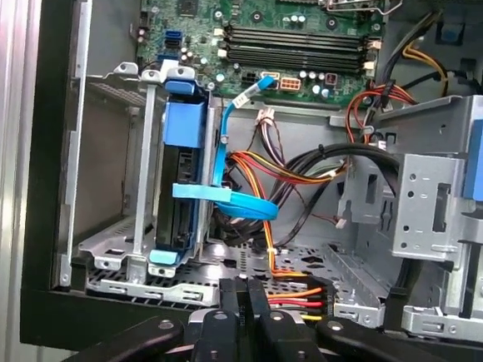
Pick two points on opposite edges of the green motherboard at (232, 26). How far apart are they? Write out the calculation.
True size ~ 23.8 cm
Endpoints: (140, 20), (380, 37)
Size in the image = sqrt((380 - 140)**2 + (37 - 20)**2) = 241 px
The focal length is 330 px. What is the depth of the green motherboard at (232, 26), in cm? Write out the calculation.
Depth = focal length * true size / size in the image = 330 * 23.8 / 241 = 32.6 cm
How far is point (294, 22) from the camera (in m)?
0.329
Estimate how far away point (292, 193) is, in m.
0.349
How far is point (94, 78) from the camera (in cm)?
21.1
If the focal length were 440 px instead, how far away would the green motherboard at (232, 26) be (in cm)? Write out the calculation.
Depth = focal length * true size / size in the image = 440 * 23.8 / 241 = 43.5 cm
